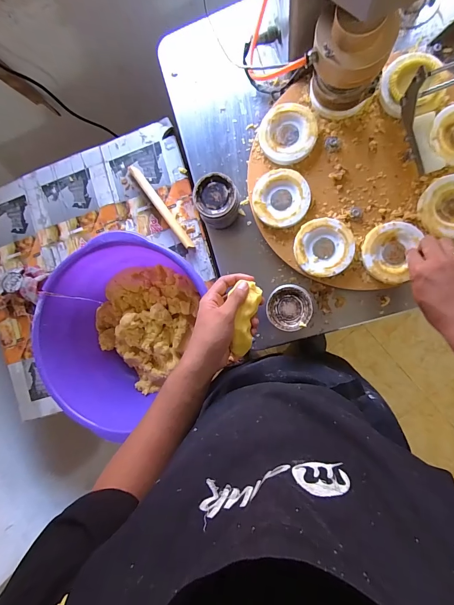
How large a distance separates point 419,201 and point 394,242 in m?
0.079

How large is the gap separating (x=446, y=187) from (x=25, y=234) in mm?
879

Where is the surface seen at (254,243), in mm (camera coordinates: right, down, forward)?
(55, -117, 618)

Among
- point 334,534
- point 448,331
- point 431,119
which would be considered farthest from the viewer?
point 431,119

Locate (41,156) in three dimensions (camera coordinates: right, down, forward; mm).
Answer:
(-748, -590, 1249)

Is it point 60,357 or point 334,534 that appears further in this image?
point 60,357

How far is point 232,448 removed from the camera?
297 mm

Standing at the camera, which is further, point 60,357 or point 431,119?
point 60,357

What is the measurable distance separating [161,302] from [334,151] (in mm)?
423

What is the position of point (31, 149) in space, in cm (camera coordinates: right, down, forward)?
(-76.1, -59.8, 120.8)

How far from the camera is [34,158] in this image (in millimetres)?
1232

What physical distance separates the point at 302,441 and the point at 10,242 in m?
0.803

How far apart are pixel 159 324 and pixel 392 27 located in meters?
0.581

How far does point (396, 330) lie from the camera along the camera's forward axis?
50.37 inches

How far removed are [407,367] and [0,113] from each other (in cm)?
181.3

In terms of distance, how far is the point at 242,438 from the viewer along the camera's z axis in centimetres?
31.7

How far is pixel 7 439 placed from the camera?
859 millimetres

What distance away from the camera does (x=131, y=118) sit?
1026 millimetres

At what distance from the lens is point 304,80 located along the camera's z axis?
547 millimetres

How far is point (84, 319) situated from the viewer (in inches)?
26.55

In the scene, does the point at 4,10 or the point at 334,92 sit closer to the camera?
the point at 334,92

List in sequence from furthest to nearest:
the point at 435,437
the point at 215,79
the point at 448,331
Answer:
the point at 435,437
the point at 215,79
the point at 448,331

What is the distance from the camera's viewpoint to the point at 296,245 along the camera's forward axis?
1.770 feet
